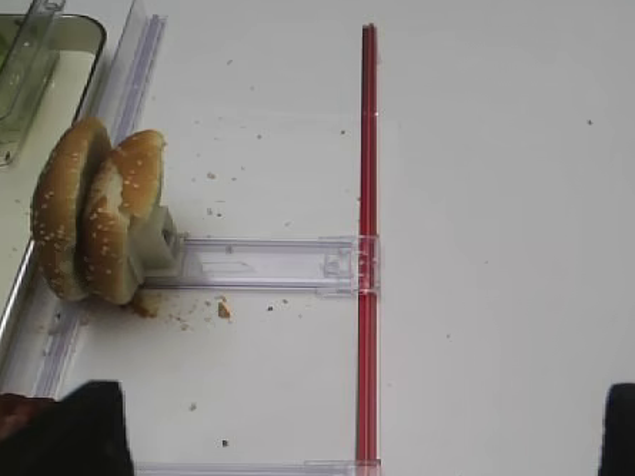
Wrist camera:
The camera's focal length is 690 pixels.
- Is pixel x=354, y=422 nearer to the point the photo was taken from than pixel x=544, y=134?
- Yes.
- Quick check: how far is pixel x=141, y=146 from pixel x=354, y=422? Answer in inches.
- 7 inches.
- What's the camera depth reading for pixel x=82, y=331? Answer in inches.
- 15 inches.
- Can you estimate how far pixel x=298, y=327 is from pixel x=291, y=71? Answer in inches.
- 8 inches.
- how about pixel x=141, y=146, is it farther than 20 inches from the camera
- No.
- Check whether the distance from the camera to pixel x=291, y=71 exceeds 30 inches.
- No.
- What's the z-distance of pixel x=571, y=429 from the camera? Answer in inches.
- 13 inches.
